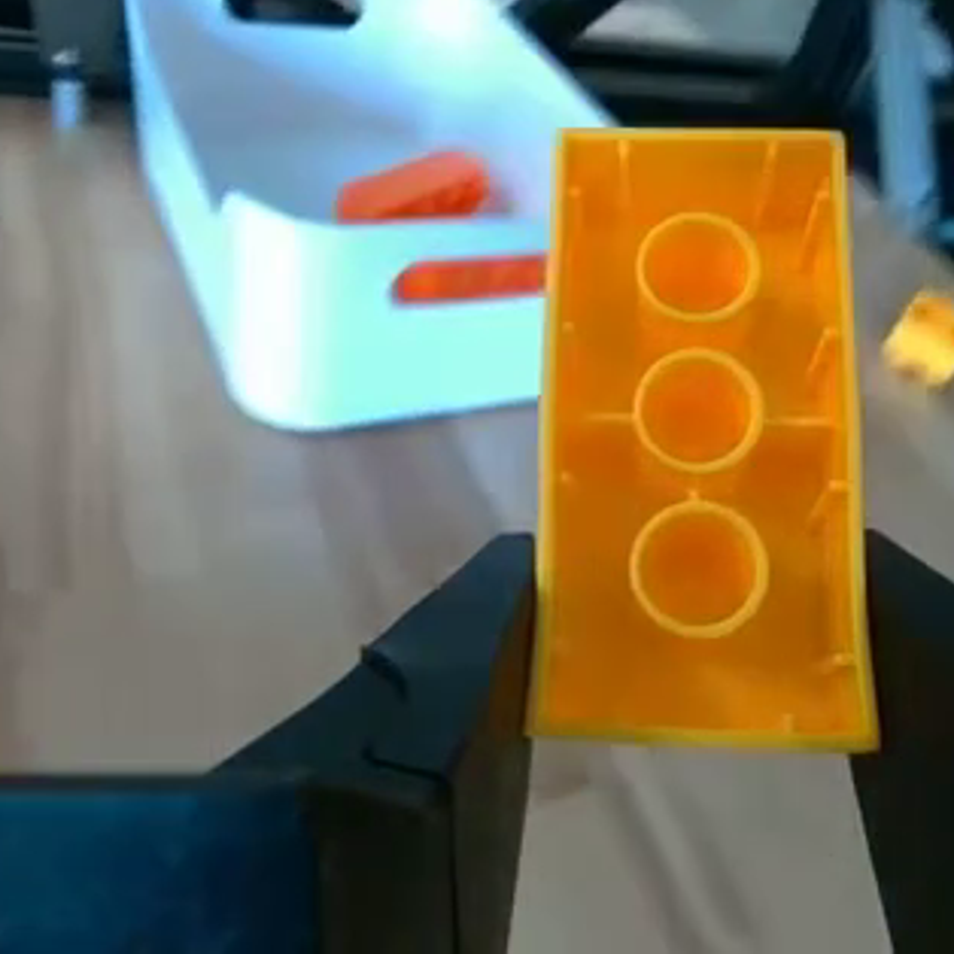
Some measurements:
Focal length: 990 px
1. A tool is carried from the orange block at x=442, y=183 straight over to the yellow-orange block at x=703, y=636. Does it head left or right in the picture?
(1) left
(2) right
2
2. Compared with the orange block at x=442, y=183, which side edge of the frame is the yellow-orange block at x=703, y=636 closer to, right or left?
(1) right
(2) left
1
